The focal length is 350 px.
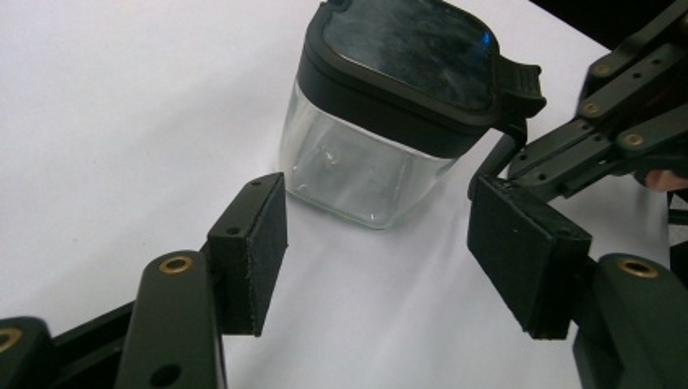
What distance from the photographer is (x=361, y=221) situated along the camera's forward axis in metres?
0.180

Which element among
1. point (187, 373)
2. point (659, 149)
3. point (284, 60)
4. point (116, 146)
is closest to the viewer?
point (187, 373)

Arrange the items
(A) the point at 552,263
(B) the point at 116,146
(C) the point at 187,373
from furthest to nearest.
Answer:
(B) the point at 116,146
(A) the point at 552,263
(C) the point at 187,373

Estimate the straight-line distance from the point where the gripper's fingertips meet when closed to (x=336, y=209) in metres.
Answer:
0.067

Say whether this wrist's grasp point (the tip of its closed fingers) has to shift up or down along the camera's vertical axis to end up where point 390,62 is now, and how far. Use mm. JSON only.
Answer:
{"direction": "up", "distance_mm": 52}

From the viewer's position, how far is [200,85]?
202mm

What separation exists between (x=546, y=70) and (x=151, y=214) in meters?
0.357

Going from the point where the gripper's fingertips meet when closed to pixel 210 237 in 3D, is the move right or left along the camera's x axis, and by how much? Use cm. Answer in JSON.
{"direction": "left", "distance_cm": 3.9}

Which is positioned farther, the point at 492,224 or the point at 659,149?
the point at 659,149

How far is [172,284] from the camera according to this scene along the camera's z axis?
0.064 metres

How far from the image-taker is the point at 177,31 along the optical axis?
22.0cm

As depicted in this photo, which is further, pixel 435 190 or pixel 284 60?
pixel 284 60

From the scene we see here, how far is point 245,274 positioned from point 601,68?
6.92 inches

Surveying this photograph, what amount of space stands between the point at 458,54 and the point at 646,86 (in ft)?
0.266

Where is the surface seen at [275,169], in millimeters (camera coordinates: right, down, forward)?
(-36, -13, 186)

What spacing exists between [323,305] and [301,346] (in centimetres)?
2.0

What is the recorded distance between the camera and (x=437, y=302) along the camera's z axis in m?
0.172

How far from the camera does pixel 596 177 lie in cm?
14.4

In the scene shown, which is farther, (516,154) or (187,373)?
(516,154)

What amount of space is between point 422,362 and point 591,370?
10.3 cm

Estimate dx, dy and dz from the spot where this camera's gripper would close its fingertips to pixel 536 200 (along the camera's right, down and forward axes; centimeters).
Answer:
(3.7, -0.5, -2.6)

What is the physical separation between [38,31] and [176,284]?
212 millimetres

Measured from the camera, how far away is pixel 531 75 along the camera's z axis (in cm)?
14.6

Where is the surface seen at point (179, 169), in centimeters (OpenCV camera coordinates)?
(-7.9, -1.2, 17.0)

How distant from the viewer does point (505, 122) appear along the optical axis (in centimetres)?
14.7

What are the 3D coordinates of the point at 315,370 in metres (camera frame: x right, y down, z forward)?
(-0.011, 0.070, 0.139)

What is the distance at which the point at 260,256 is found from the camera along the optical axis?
0.265 feet
